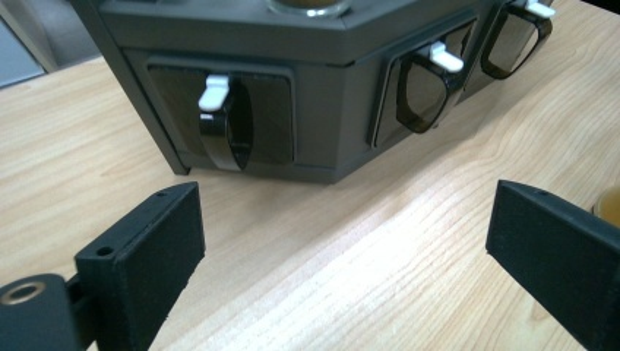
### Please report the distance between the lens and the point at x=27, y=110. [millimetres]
I'd estimate 295 mm.

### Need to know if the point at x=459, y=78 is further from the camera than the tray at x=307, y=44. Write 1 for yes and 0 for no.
1

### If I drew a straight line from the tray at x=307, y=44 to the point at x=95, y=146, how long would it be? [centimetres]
Roughly 22.8 cm.

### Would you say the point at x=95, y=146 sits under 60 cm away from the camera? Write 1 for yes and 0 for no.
1

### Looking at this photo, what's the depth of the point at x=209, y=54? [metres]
0.150 m or so.

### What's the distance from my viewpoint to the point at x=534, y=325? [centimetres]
Roughly 19.1 cm.

